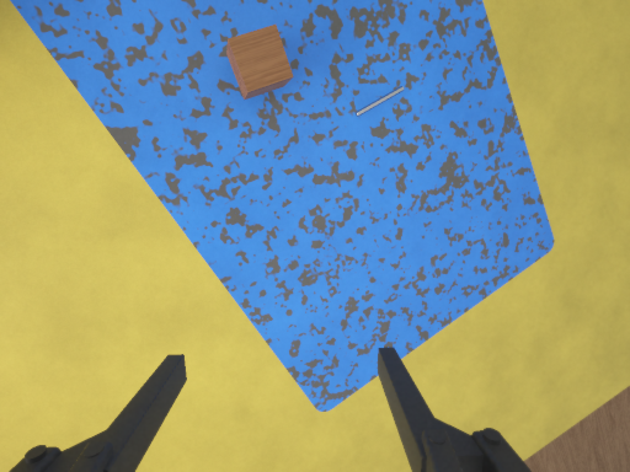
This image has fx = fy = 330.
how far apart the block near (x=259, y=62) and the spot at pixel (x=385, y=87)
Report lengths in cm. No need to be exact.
10

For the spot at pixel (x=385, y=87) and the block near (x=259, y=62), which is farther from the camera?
spot at pixel (x=385, y=87)

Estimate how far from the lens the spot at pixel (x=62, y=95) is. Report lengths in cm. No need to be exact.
20

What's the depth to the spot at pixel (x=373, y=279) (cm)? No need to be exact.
29

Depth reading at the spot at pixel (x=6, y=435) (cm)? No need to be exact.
24

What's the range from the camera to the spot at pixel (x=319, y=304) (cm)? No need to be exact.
28

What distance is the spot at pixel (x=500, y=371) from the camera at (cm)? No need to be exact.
36

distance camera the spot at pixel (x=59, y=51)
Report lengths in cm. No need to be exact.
20

